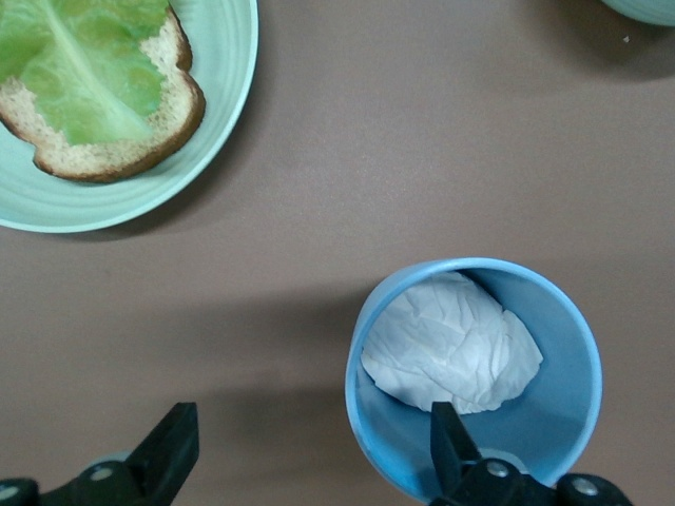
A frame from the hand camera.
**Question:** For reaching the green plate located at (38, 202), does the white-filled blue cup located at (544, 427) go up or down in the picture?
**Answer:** up

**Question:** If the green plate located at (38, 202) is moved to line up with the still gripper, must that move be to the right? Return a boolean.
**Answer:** true

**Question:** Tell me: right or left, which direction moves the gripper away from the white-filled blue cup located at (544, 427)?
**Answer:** left

